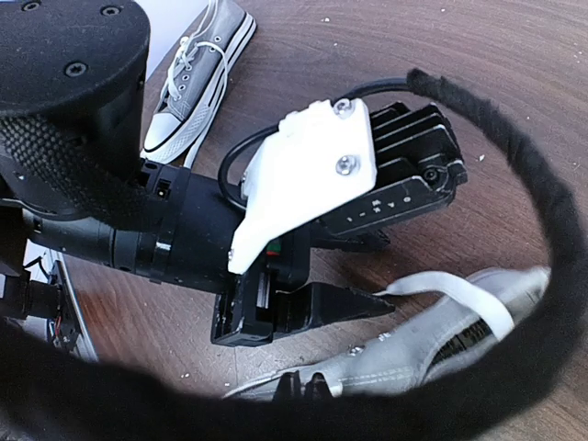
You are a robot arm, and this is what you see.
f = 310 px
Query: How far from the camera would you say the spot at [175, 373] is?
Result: 26 cm or so.
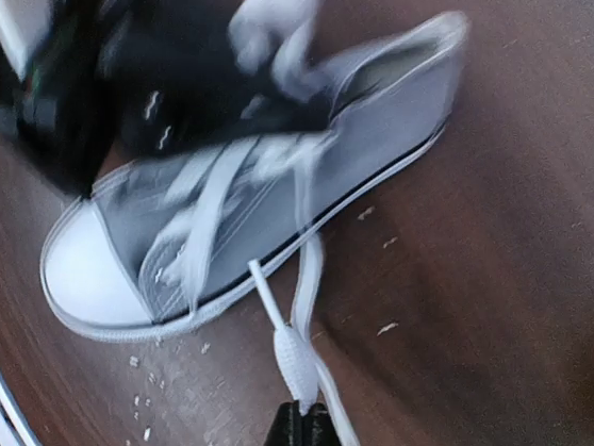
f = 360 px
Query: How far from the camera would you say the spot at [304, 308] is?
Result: 18 cm or so.
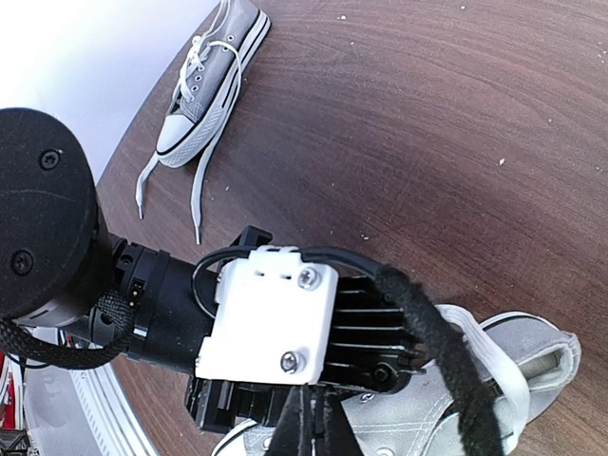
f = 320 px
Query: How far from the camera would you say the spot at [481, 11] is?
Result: 23 cm or so.
